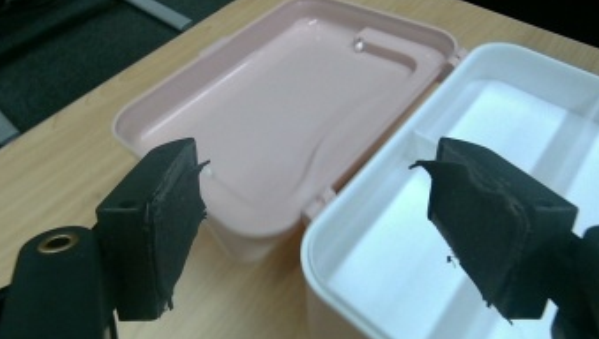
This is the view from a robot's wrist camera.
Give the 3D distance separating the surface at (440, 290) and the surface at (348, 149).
The distance is about 9.7cm.

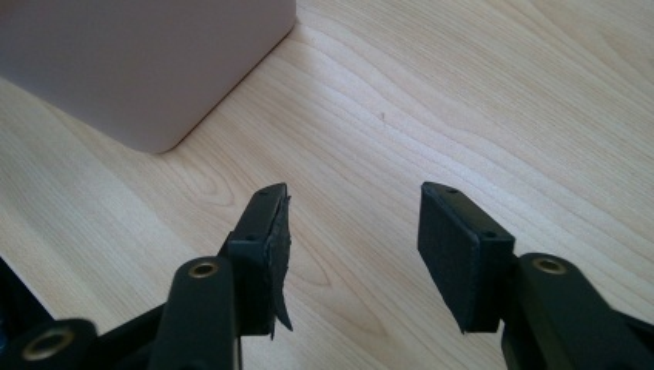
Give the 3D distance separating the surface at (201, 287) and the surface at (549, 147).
The distance is about 21.5cm.

